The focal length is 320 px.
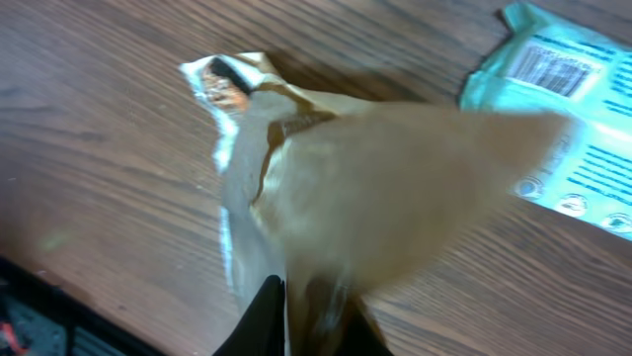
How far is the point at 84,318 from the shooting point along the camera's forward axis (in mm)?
327

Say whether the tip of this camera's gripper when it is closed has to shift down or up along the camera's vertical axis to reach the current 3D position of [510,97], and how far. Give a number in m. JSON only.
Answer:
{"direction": "up", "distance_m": 0.069}

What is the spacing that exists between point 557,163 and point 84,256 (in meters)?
0.37

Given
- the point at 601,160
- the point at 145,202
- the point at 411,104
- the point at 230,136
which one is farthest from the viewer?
the point at 145,202

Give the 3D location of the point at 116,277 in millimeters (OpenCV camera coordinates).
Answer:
(-185, 94, 298)

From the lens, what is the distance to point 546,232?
176mm

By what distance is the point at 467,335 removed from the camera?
214 mm

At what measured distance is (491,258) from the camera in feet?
0.62

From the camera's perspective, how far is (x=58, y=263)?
12.41 inches

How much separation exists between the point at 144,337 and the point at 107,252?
101 mm

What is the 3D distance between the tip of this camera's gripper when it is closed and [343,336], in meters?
0.03

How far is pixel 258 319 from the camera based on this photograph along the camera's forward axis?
0.07m

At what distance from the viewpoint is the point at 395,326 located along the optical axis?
8.99 inches

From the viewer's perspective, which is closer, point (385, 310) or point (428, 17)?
point (428, 17)

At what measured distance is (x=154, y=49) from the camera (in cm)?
20.0

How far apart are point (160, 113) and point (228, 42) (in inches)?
2.83

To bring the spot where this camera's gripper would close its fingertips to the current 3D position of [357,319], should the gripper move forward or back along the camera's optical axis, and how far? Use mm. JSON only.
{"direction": "back", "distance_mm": 27}

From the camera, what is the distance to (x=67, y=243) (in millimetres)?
300

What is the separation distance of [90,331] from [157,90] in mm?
274

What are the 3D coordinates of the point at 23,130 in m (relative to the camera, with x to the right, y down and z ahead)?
(-0.237, -0.038, 0.260)

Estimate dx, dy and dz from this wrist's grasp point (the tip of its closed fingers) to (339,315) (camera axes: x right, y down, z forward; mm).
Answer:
(6, -5, -25)

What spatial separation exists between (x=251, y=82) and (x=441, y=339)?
21.2 centimetres

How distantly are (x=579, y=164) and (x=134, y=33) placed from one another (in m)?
0.25

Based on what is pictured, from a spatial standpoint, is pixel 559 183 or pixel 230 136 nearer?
pixel 559 183

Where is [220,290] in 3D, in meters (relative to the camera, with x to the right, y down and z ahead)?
(-0.076, 0.094, 0.264)

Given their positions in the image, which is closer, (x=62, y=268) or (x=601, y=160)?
(x=601, y=160)

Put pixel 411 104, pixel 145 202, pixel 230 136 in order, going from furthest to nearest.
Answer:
pixel 145 202 → pixel 230 136 → pixel 411 104
